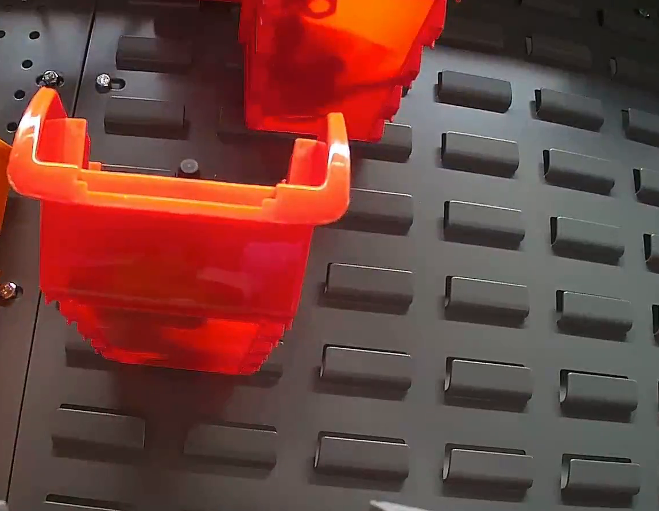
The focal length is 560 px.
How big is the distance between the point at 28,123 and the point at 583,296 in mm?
337

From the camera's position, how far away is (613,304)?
1.250ft

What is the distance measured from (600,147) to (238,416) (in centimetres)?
31.7

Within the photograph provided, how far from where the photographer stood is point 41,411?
27.4cm

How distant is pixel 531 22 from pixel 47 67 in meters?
0.357

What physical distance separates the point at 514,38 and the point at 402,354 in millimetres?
263

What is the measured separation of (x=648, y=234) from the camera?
0.409 metres

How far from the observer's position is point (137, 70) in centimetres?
36.9

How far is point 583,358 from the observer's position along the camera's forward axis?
36.1cm

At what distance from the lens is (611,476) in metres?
0.336

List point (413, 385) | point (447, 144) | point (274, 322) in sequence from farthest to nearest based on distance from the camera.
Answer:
point (447, 144) → point (413, 385) → point (274, 322)

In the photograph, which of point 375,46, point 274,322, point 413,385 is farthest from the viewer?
point 413,385

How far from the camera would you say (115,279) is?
0.169 meters

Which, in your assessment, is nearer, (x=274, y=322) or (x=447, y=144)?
(x=274, y=322)

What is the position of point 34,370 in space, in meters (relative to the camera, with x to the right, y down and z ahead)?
(-0.161, 0.061, 0.281)

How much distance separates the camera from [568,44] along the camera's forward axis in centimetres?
46.1

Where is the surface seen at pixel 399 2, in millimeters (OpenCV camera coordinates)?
(32, -110, 262)

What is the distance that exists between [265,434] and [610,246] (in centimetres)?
26.0

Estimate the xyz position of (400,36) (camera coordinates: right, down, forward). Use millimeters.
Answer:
(34, -102, 281)

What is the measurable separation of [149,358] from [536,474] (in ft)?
0.754

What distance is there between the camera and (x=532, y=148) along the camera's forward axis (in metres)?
0.413

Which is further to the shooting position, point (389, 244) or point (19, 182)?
point (389, 244)

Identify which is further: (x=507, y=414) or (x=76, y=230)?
(x=507, y=414)
